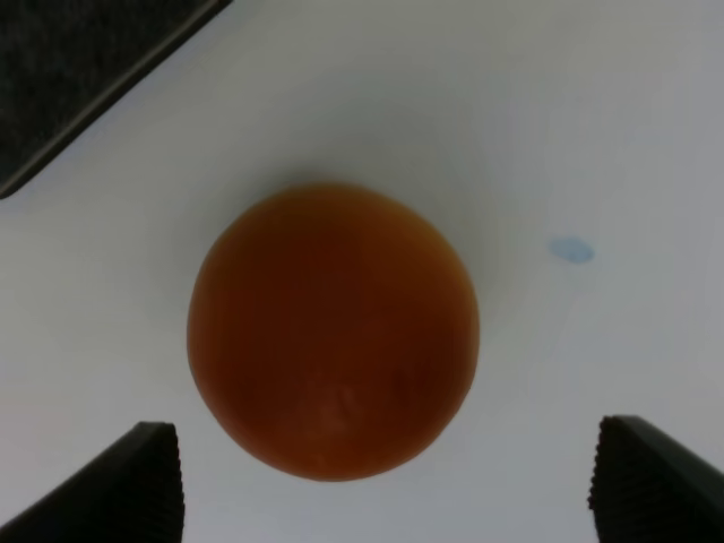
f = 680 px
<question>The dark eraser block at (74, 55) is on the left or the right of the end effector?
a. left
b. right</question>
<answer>a</answer>
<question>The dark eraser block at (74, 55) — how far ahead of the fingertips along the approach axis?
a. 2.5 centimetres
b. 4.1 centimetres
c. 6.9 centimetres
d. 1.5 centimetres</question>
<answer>b</answer>
